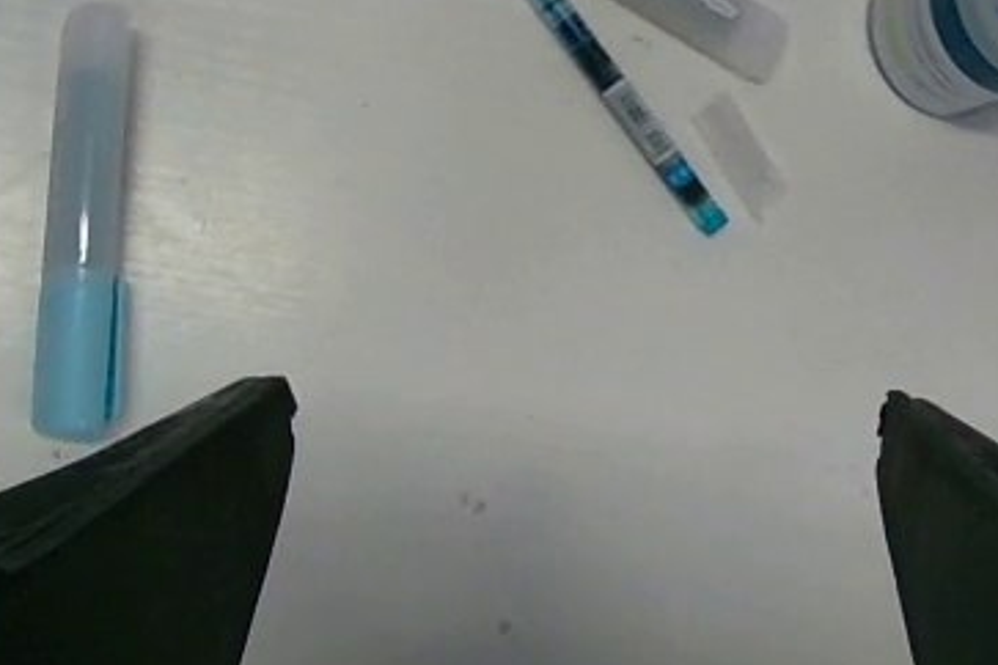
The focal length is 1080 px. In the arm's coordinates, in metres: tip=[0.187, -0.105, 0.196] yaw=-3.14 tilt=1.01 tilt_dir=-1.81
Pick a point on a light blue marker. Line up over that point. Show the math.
Light blue marker: at (83, 212)
Where the gripper would land: (377, 394)
Gap right in the image ≈ -0.081 m
Gap up in the image ≈ 0.048 m
Image right, in the arm's axes = (cos(yaw), sin(yaw)) = (cos(-3.14), sin(-3.14)) = (-1.000, -0.002)
Image up, in the arm's axes = (-sin(yaw), cos(yaw)) = (0.002, -1.000)
Move = gap right * image right + gap up * image up = -0.081 * (-1.000, -0.002) + 0.048 * (0.002, -1.000) = (0.081, -0.048) m
New position = tip + move = (0.187, -0.105) + (0.081, -0.048) = (0.268, -0.153) m
Distance to move = sqrt(0.081^2 + (-0.048)^2) = 0.094 m
Lined up before moving (within 0.02 m)? 0.094 >= 0.02, so no
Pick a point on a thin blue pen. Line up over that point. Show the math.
Thin blue pen: at (606, 86)
Where the gripper would land: (377, 394)
Gap right in the image ≈ 0.069 m
Gap up in the image ≈ 0.100 m
Image right, in the arm's axes = (cos(yaw), sin(yaw)) = (cos(-3.14), sin(-3.14)) = (-1.000, -0.002)
Image up, in the arm's axes = (-sin(yaw), cos(yaw)) = (0.002, -1.000)
Move = gap right * image right + gap up * image up = 0.069 * (-1.000, -0.002) + 0.100 * (0.002, -1.000) = (-0.069, -0.100) m
New position = tip + move = (0.187, -0.105) + (-0.069, -0.100) = (0.118, -0.205) m
Distance to move = sqrt((-0.069)^2 + (-0.100)^2) = 0.121 m
Lined up before moving (within 0.02 m)? 0.121 >= 0.02, so no
